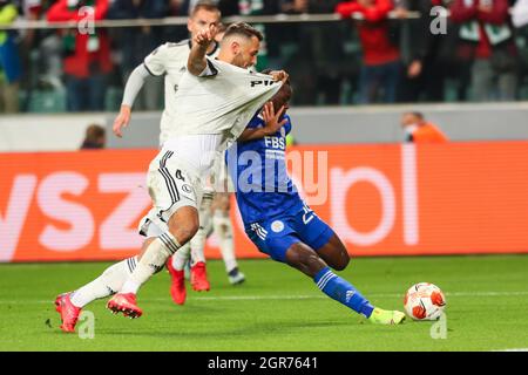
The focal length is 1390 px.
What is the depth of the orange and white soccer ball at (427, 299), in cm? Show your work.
Opposite edges: (404, 301), (446, 301)
True span ≈ 31.6 cm
Span in the image = 446 − 404 = 42 px
Depth = focal length × true span ÷ span in the image = 1390 × 31.6 ÷ 42 = 1045.8 cm
